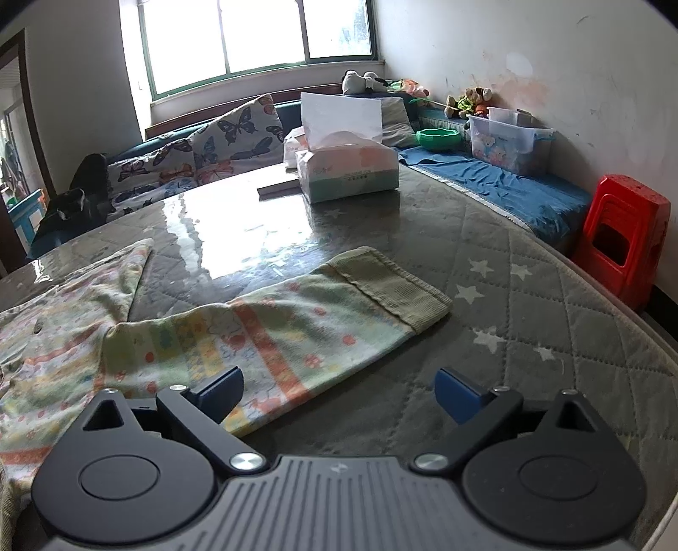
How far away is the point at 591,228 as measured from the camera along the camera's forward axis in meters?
0.923

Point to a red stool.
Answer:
(623, 237)

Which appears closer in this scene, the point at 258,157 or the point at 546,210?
the point at 546,210

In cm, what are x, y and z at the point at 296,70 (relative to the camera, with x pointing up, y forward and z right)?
(195.7, 224.3, -37.4)

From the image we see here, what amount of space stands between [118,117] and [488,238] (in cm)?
229.2

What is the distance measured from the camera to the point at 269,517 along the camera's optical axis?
1.59 inches

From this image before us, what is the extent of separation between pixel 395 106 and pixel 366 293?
6.915ft

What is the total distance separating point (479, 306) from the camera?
21.5 cm

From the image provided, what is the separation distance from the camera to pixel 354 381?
0.586ft

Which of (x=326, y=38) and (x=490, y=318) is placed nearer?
(x=490, y=318)

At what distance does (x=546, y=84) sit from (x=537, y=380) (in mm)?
1791

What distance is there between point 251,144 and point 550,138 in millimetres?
1692

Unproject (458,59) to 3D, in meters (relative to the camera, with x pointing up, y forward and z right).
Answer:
(1.599, 1.604, 0.820)

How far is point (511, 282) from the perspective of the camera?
9.18 inches

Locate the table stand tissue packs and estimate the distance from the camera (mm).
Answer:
(347, 168), 369 mm

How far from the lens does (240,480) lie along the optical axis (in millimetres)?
49

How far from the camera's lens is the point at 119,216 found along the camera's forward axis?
1.435 meters

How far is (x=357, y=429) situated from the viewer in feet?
0.505

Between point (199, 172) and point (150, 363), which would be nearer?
point (150, 363)
